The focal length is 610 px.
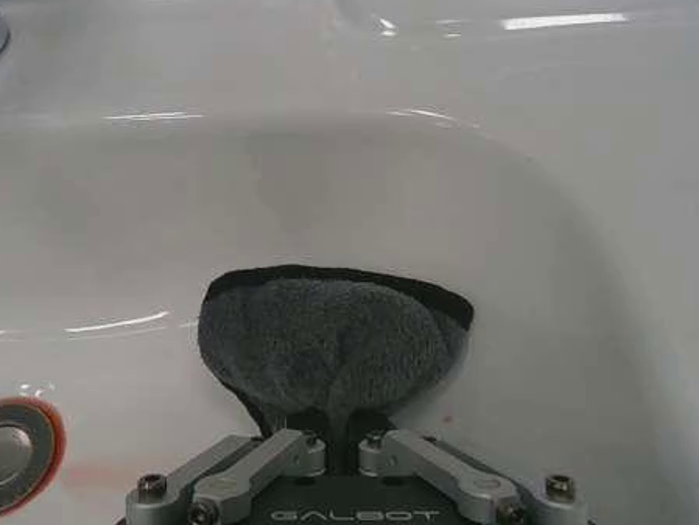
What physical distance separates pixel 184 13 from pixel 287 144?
0.301ft

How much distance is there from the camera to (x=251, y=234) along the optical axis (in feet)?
0.891

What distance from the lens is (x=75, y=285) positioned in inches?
11.61

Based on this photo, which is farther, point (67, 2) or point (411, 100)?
point (67, 2)

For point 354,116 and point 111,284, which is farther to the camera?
point 111,284

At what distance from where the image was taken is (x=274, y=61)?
262mm

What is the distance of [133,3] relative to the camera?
286mm

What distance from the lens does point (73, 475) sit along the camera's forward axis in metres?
0.276

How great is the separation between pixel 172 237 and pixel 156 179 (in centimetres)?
3.0

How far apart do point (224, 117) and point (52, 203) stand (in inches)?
3.64

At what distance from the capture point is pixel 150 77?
0.259 meters

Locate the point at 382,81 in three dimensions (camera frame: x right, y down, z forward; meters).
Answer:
(0.013, -0.074, 0.253)

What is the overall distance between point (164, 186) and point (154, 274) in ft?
0.164

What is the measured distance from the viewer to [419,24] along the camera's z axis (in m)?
0.271

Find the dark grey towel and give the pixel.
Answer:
(330,346)

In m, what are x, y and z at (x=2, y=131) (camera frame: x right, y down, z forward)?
(-0.148, -0.056, 0.250)

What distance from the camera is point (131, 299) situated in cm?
29.7
